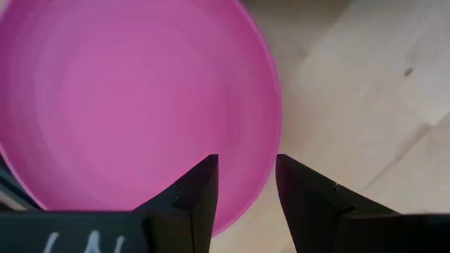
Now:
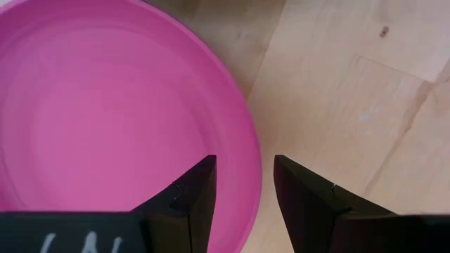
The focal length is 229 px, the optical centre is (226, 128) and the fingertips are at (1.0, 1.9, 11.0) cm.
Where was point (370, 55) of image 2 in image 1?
[390, 89]
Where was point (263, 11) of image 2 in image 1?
[315, 19]
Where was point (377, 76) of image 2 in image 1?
[390, 108]
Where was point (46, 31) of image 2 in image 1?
out of view
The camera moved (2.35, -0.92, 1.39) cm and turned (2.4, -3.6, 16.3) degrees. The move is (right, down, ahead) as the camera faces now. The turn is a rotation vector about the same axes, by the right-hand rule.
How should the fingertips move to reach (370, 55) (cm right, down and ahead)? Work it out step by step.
Same point in image 1: (390, 89)
Lens distortion: small
Corrected for the turn = (390, 89) rotated by (-2.4, 3.6, -16.3) degrees = (394, 49)
Parallax in x = 394 - 370 = 24 px
Pixels from centre = 394 - 226 = 168 px
Depth = (focal length · move right - pixels from centre · move ahead) / parallax = (229 · 2.35 - 168 · 1.39) / 24 = (538.15 - 233.52) / 24 = 304.63 / 24 = 12.7 cm
Right of the camera = (x - centre x) · depth / focal length = (370 - 226) · 12.7 / 229 = 8.0 cm
Down from the camera = (y - centre y) · depth / focal length = (55 - 128) · 12.7 / 229 = -4.0 cm
Offset = (right, down, depth) - fingertips = (8.0, -4.0, 12.7) - (1.0, 1.9, 11.0) = (7.0, -5.9, 1.7) cm
Between the fingers? no
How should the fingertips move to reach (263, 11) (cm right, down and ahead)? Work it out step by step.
Same point in image 1: (315, 19)
Lens distortion: small
Corrected for the turn = (315, 19) rotated by (-2.4, 3.6, -16.3) degrees = (296, 6)
Parallax in x = 296 - 263 = 33 px
Pixels from centre = 296 - 226 = 70 px
Depth = (focal length · move right - pixels from centre · move ahead) / parallax = (229 · 2.35 - 70 · 1.39) / 33 = (538.15 - 97.3) / 33 = 440.85 / 33 = 13.4 cm
Right of the camera = (x - centre x) · depth / focal length = (263 - 226) · 13.4 / 229 = 2.2 cm
Down from the camera = (y - centre y) · depth / focal length = (11 - 128) · 13.4 / 229 = -6.8 cm
Offset = (right, down, depth) - fingertips = (2.2, -6.8, 13.4) - (1.0, 1.9, 11.0) = (1.2, -8.7, 2.4) cm
Between the fingers? no
